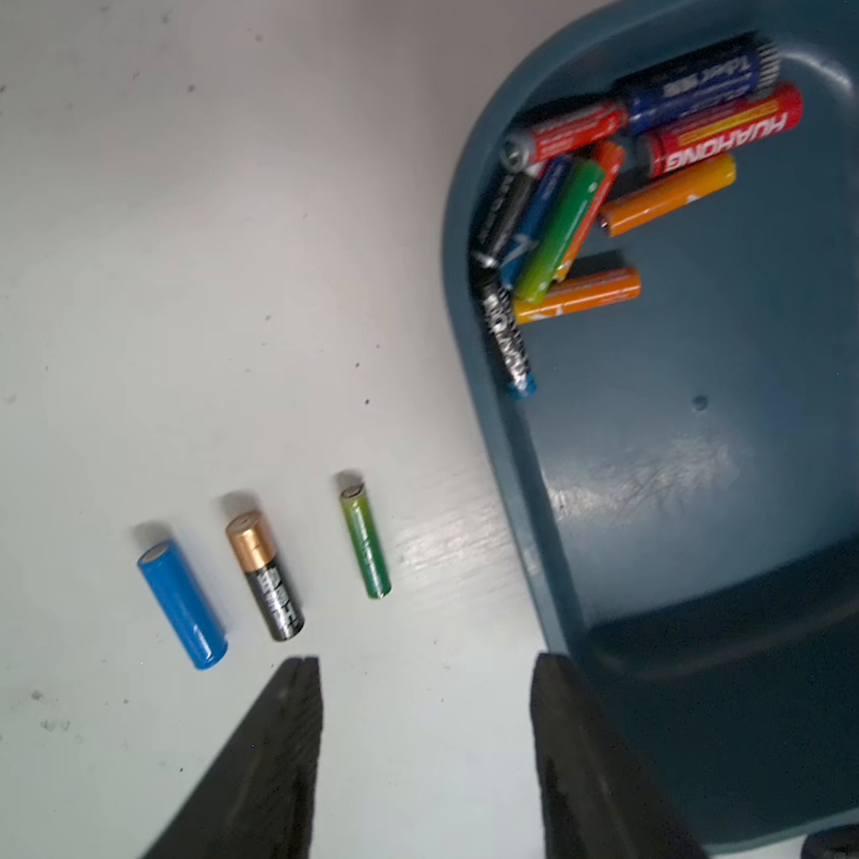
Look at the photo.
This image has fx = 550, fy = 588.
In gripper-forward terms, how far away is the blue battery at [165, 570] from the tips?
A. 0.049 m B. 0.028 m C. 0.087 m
C. 0.087 m
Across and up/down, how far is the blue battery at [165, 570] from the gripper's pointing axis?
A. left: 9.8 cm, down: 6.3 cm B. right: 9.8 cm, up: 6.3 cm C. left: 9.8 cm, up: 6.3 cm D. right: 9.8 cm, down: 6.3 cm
A. left: 9.8 cm, down: 6.3 cm
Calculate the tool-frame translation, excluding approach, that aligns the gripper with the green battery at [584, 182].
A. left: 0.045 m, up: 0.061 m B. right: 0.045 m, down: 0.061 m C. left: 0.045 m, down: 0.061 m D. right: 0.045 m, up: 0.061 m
D. right: 0.045 m, up: 0.061 m
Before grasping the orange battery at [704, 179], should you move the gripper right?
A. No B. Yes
B. Yes
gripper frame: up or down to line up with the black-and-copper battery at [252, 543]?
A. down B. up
A. down
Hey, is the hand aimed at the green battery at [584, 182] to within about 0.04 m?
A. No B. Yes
A. No
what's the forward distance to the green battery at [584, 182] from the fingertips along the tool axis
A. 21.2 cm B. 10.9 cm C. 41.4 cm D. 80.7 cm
B. 10.9 cm
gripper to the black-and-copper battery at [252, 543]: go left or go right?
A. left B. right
A. left
